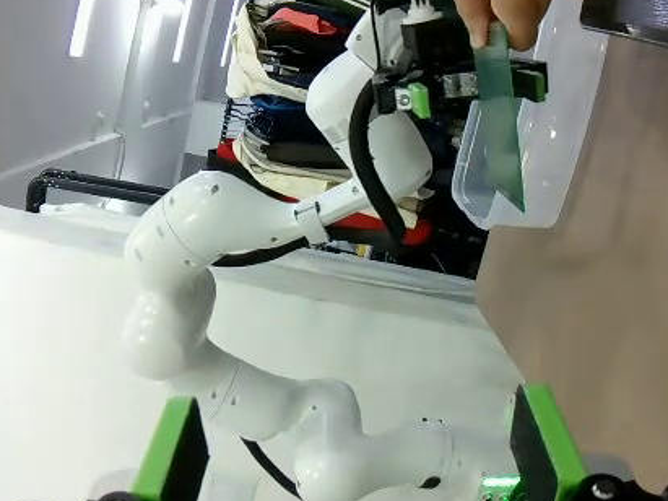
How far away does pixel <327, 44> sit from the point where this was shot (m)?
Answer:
roughly 1.801 meters
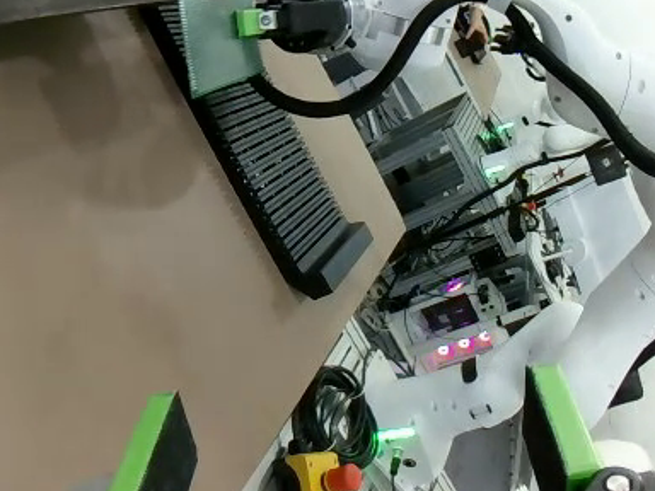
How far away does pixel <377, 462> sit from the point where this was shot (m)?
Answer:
roughly 0.943 meters
